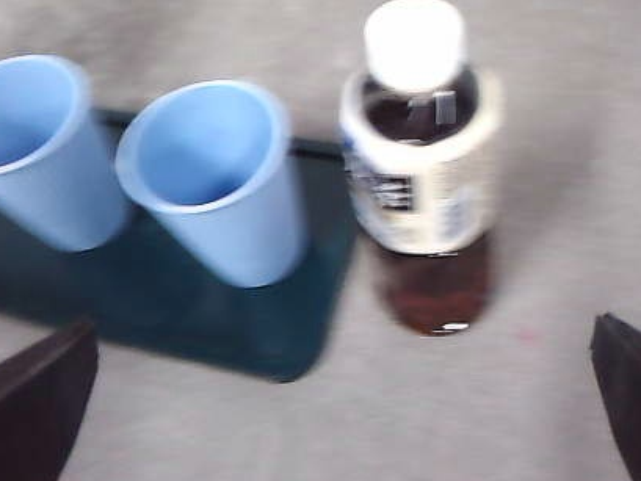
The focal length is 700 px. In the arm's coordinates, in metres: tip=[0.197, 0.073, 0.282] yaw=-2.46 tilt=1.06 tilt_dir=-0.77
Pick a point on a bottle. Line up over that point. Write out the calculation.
Bottle: at (420, 113)
Spot straight below the gripper: below the picture
Gap right in the picture ≈ 0.011 m
Gap up in the picture ≈ 0.123 m
Picture right, in the arm's axes = (cos(yaw), sin(yaw)) = (cos(-2.46), sin(-2.46)) = (-0.777, -0.630)
Picture up, in the arm's axes = (-sin(yaw), cos(yaw)) = (0.630, -0.777)
Move = gap right * picture right + gap up * picture up = 0.011 * (-0.777, -0.630) + 0.123 * (0.630, -0.777) = (0.069, -0.103) m
New position = tip + move = (0.197, 0.073) + (0.069, -0.103) = (0.266, -0.030) m
Distance to move = sqrt(0.069^2 + (-0.103)^2) = 0.124 m
Lined up already (within 0.02 m)? 0.124 >= 0.02, so no
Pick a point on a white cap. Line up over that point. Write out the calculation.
White cap: at (414, 35)
Spot straight below the gripper: below the picture
Gap right in the picture ≈ 0.013 m
Gap up in the picture ≈ 0.138 m
Picture right, in the arm's axes = (cos(yaw), sin(yaw)) = (cos(-2.46), sin(-2.46)) = (-0.777, -0.630)
Picture up, in the arm's axes = (-sin(yaw), cos(yaw)) = (0.630, -0.777)
Move = gap right * picture right + gap up * picture up = 0.013 * (-0.777, -0.630) + 0.138 * (0.630, -0.777) = (0.077, -0.115) m
New position = tip + move = (0.197, 0.073) + (0.077, -0.115) = (0.274, -0.042) m
Distance to move = sqrt(0.077^2 + (-0.115)^2) = 0.138 m
Lined up already (within 0.02 m)? 0.138 >= 0.02, so no
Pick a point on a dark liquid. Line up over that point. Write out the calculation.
Dark liquid: at (434, 293)
Spot straight below the gripper: below the picture
Gap right in the picture ≈ 0.004 m
Gap up in the picture ≈ 0.119 m
Picture right, in the arm's axes = (cos(yaw), sin(yaw)) = (cos(-2.46), sin(-2.46)) = (-0.777, -0.630)
Picture up, in the arm's axes = (-sin(yaw), cos(yaw)) = (0.630, -0.777)
Move = gap right * picture right + gap up * picture up = 0.004 * (-0.777, -0.630) + 0.119 * (0.630, -0.777) = (0.072, -0.095) m
New position = tip + move = (0.197, 0.073) + (0.072, -0.095) = (0.269, -0.022) m
Distance to move = sqrt(0.072^2 + (-0.095)^2) = 0.119 m
Lined up already (within 0.02 m)? 0.119 >= 0.02, so no
